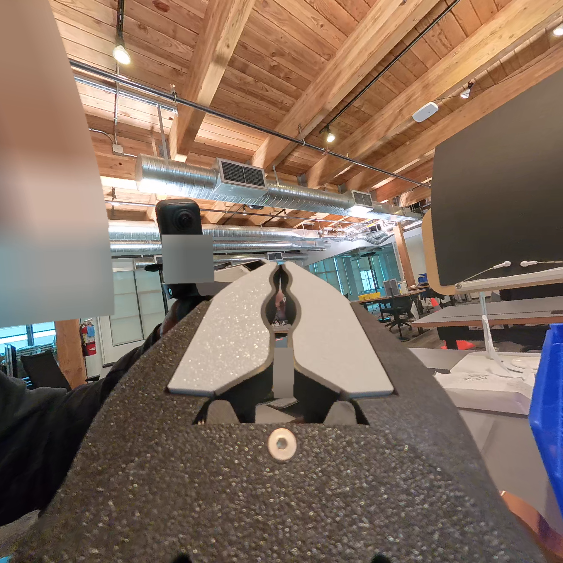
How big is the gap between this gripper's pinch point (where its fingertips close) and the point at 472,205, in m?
0.604

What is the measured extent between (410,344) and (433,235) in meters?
3.680

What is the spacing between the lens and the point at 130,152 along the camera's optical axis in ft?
9.832

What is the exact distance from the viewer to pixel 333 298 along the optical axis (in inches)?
3.85

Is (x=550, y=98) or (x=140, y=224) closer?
(x=550, y=98)

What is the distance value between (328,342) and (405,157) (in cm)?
531.6

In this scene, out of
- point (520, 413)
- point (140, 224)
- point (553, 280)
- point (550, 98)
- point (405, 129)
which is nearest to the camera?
point (520, 413)

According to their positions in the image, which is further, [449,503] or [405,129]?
[405,129]

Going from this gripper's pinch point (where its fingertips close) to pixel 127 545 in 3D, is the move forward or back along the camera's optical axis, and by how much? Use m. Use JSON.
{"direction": "back", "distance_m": 0.107}

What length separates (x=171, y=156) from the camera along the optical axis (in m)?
3.041

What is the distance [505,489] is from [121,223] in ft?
16.909

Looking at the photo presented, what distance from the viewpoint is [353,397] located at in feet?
0.206

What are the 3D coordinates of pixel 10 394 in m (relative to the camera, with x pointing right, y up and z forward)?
(-0.318, -0.132, 0.277)

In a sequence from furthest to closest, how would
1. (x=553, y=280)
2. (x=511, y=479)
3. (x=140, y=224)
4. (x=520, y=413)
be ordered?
(x=140, y=224)
(x=553, y=280)
(x=520, y=413)
(x=511, y=479)

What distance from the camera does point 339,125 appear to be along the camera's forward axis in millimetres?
3516

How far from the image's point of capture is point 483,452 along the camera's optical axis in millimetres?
253

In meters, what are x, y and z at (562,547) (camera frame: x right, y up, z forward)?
(0.167, -0.158, 0.141)

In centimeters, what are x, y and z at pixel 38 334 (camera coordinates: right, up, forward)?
(-483.1, -105.4, 470.2)

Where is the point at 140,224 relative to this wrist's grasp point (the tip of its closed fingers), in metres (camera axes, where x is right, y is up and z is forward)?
(-2.604, 1.037, 4.213)

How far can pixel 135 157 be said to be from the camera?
9.406ft

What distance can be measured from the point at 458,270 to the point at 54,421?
2.451ft

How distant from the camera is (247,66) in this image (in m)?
2.392

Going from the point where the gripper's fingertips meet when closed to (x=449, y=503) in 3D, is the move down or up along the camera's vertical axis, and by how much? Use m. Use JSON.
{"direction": "down", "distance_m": 0.049}

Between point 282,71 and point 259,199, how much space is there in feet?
4.794

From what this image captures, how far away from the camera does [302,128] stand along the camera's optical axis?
2900 millimetres

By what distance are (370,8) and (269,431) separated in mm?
3298
